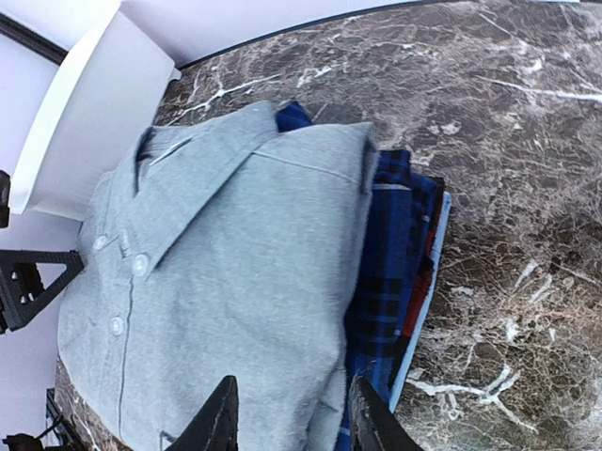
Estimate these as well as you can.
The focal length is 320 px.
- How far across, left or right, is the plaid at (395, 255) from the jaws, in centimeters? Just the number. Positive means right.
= 4.6
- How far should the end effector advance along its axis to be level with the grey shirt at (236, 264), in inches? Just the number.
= 2.6
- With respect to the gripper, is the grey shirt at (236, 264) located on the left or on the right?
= left
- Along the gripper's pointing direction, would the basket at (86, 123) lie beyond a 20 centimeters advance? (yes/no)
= yes
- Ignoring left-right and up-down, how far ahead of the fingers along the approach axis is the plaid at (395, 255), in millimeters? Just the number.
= 60
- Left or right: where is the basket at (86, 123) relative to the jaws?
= left
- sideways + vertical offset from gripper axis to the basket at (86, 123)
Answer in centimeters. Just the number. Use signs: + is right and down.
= -27.3, -5.9
